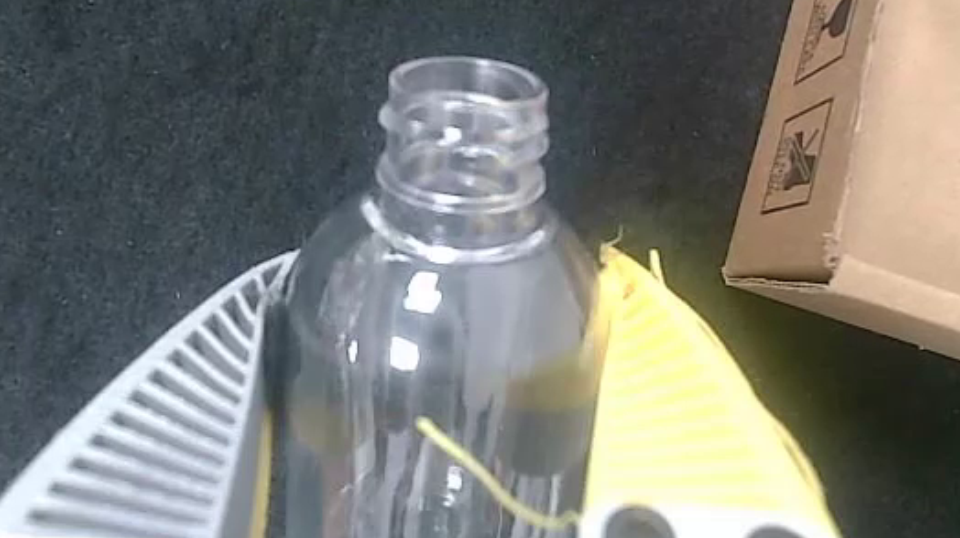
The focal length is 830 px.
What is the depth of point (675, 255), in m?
0.195
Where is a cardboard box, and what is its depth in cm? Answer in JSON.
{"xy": [883, 220], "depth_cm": 20.0}
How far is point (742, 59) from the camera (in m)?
0.203
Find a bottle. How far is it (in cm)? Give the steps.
Position in the image: (440, 301)
Opposite edges: (288, 334), (601, 334)
Apparent size = 601 - 288 = 313 px
True size ≈ 4.1 cm
Depth = focal length · true size / apparent size = 830 · 4.1 / 313 = 10.9 cm
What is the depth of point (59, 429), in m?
0.187
